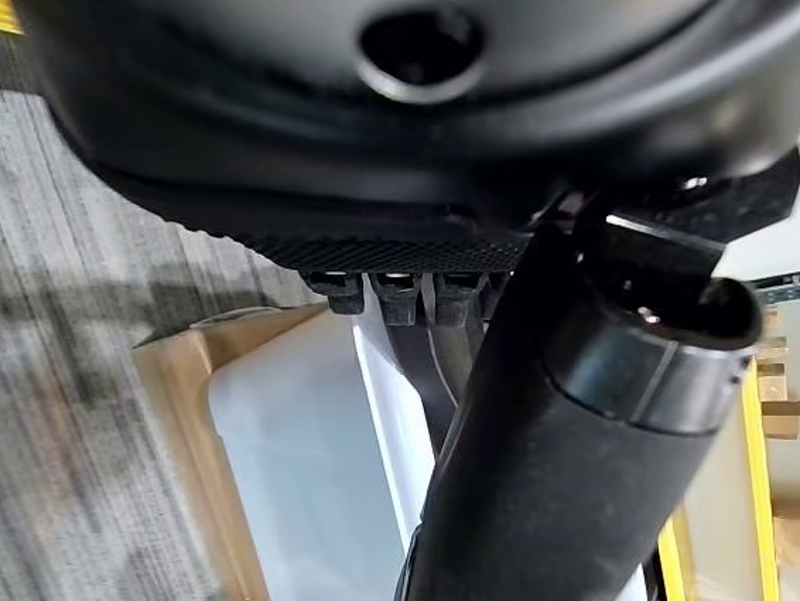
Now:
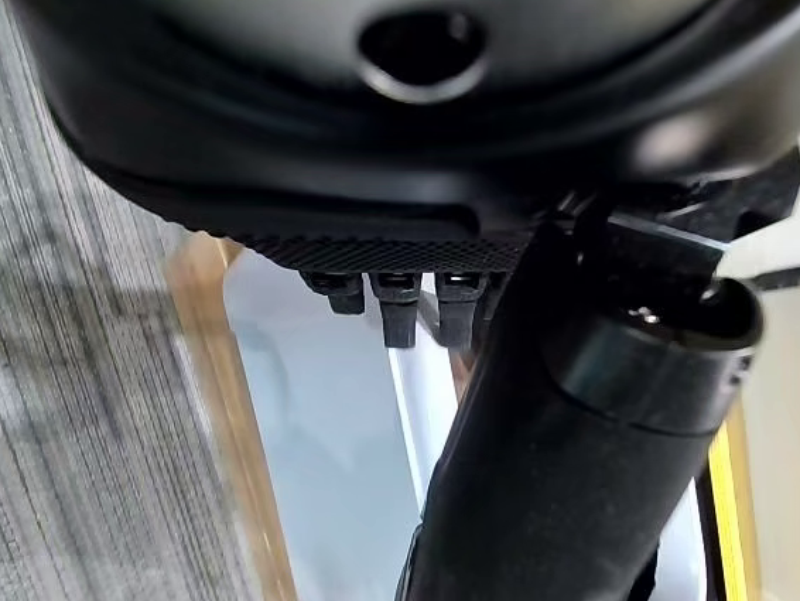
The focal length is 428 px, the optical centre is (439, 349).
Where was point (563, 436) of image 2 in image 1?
on the gripper
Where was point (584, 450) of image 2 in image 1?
on the gripper
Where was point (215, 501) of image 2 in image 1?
[194, 575]
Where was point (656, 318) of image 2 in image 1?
on the gripper
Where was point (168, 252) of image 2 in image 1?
[137, 341]
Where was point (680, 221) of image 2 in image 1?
on the gripper
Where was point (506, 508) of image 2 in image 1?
on the gripper
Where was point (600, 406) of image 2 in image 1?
on the gripper
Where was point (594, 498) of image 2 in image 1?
on the gripper
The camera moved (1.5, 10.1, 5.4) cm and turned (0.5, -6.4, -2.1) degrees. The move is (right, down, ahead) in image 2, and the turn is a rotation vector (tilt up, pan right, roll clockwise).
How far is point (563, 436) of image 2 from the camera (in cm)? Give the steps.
Match in image 1: it moves with the camera, so can't triangulate
Depth by eye ≈ 6.5 cm
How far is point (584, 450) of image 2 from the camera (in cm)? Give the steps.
Match in image 1: it moves with the camera, so can't triangulate
Depth by eye ≈ 6.5 cm
